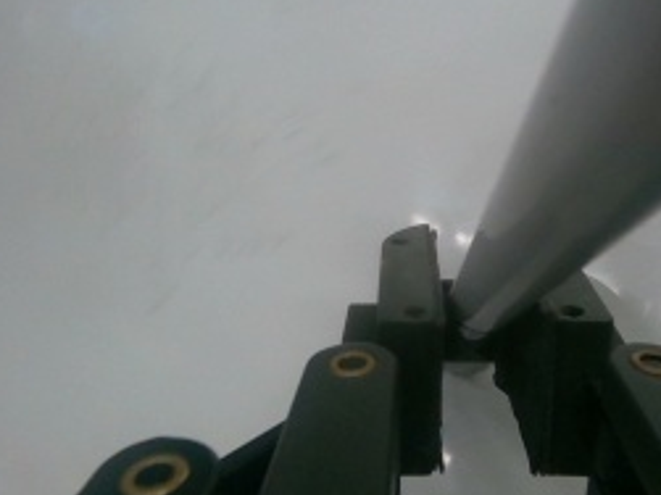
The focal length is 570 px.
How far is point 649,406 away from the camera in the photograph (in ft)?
0.190

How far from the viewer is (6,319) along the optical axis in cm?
23.2

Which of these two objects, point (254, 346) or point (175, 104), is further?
point (175, 104)

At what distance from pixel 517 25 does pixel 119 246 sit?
5.67 inches

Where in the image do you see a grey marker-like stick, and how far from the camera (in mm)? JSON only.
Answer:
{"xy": [651, 98], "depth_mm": 32}

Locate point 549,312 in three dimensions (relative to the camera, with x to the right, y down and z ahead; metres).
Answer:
(0.030, 0.009, 0.074)

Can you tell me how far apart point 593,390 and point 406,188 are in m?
0.080

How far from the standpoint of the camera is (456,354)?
0.095 metres

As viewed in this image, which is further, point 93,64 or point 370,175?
point 93,64

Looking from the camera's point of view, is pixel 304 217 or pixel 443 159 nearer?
pixel 443 159

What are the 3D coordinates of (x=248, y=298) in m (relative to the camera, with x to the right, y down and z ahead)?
(-0.022, 0.014, 0.163)

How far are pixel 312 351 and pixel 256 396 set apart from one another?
0.020 metres

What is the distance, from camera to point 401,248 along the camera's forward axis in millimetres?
100

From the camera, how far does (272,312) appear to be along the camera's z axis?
0.515 ft

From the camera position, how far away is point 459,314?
9.0 cm

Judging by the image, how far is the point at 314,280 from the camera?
0.151 m

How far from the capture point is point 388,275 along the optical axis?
0.090m

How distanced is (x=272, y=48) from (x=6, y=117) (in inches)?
6.01

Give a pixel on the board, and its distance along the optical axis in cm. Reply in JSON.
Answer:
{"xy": [190, 125], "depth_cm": 19.7}
